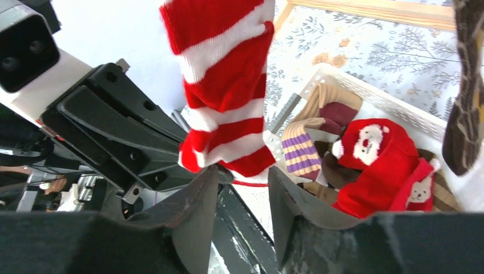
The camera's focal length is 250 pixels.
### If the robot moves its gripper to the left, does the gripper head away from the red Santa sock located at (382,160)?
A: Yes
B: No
A

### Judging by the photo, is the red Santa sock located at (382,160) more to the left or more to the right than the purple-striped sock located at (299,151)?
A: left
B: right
B

